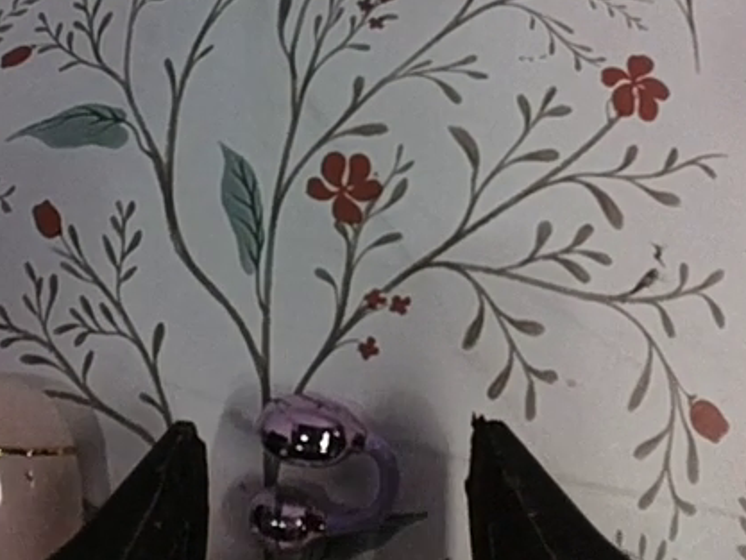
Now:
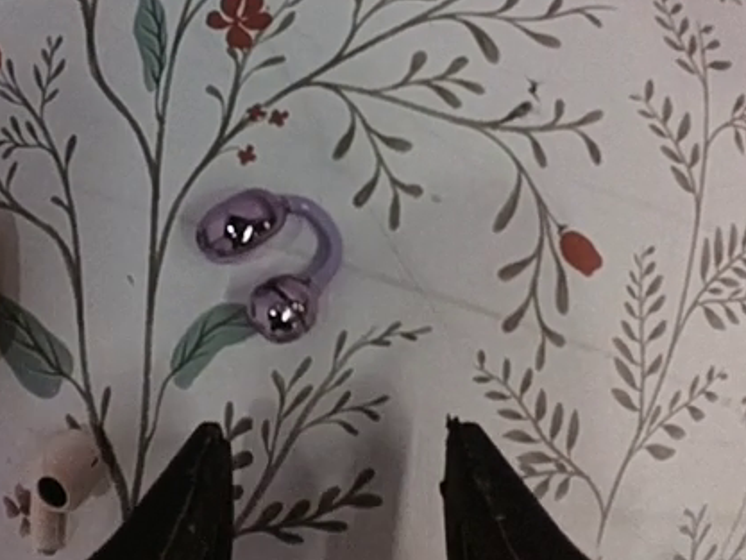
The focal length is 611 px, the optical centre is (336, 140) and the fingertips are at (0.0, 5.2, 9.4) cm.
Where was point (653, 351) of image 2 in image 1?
out of view
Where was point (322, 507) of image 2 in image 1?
out of view
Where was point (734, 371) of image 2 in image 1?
out of view
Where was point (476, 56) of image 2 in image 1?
[601, 222]
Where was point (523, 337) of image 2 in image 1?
[657, 511]
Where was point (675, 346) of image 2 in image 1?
out of view
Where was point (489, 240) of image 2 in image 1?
[624, 420]
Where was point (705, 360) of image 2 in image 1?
out of view
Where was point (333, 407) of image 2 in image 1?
out of view
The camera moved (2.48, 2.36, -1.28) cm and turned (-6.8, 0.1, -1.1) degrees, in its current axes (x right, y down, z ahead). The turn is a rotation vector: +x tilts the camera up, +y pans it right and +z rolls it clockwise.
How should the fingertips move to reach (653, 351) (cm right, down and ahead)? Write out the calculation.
Match in image 1: out of view, so can't triangulate
Depth by eye ≈ 11.3 cm
Right of the camera ≈ 6.8 cm
Down from the camera ≈ 4.5 cm
Offset = (right, down, depth) - fingertips = (6.8, 4.5, 11.3) - (0.0, 5.2, 9.4) = (6.8, -0.7, 1.9) cm
Would closing now pinch that exact spot? no
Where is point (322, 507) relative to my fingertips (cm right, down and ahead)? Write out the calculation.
Match in image 1: out of view, so can't triangulate
Depth by eye ≈ 10.6 cm
Right of the camera ≈ -0.3 cm
Down from the camera ≈ 7.3 cm
Offset = (right, down, depth) - fingertips = (-0.3, 7.3, 10.6) - (0.0, 5.2, 9.4) = (-0.3, 2.1, 1.2) cm
Would closing now pinch that exact spot? no
